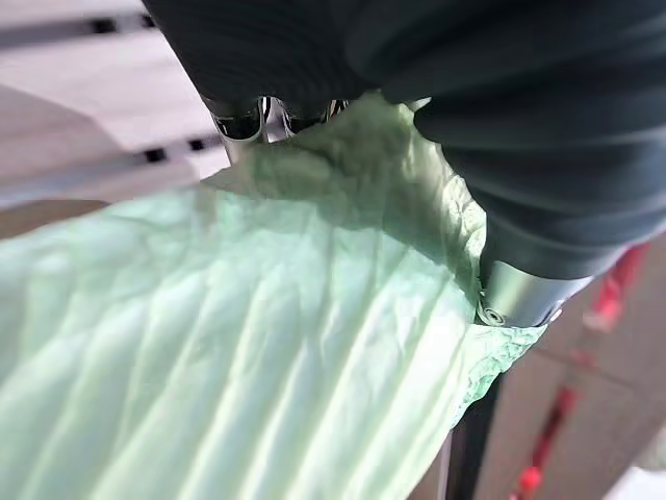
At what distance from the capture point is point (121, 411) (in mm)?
73

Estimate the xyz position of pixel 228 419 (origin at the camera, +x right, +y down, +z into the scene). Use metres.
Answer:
(-0.028, 0.037, 0.081)

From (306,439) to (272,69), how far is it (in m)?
0.081

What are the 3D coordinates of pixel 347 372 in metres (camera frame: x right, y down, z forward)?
(0.002, 0.028, 0.088)

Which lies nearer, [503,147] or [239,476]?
[503,147]

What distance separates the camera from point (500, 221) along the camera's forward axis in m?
0.066

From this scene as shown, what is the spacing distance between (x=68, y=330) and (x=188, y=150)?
0.259 metres

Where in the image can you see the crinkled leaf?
(238, 354)

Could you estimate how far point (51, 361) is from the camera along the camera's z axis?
0.072 metres

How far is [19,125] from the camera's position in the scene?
0.225 meters

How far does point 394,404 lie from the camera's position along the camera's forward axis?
8.6cm

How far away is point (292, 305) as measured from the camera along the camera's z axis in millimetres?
92

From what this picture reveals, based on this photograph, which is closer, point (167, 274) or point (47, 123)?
point (167, 274)

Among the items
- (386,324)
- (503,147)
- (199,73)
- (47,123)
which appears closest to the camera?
(503,147)

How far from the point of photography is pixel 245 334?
8.7 centimetres

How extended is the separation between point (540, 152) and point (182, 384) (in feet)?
0.283

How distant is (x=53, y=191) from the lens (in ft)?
0.819
